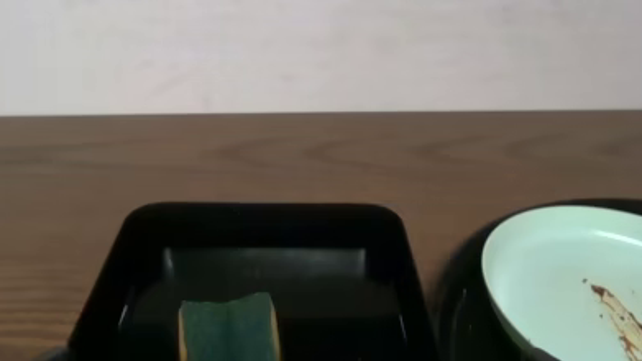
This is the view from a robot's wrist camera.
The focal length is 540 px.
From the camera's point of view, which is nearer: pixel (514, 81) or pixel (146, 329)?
pixel (146, 329)
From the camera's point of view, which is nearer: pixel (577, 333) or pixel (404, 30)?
pixel (577, 333)
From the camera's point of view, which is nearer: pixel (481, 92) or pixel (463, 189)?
pixel (463, 189)
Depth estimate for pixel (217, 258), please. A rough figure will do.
approximately 0.38 meters
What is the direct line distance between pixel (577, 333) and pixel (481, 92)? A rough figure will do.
approximately 0.37 meters
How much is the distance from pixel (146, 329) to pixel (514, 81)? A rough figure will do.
approximately 0.50 meters
